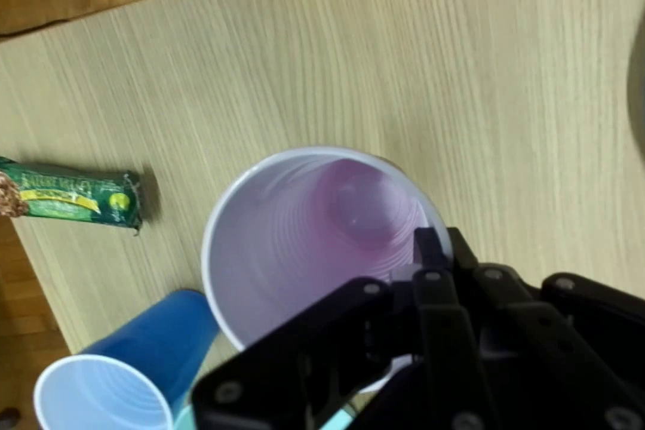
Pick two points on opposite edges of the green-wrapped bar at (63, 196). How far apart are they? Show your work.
Actual span ≈ 4.3 cm
Edges: (61, 219), (68, 166)
Span in the image = sqrt((68 - 61)^2 + (219 - 166)^2) = 53 px
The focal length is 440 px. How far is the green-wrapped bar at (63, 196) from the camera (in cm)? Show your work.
Depth = focal length * actual span / span in the image = 440 * 4.3 / 53 = 35.7 cm
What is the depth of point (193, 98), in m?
0.334
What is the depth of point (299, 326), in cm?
10.6
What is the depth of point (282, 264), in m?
0.211
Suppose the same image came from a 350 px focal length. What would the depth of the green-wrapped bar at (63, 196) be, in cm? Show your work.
Depth = focal length * actual span / span in the image = 350 * 4.3 / 53 = 28.4 cm
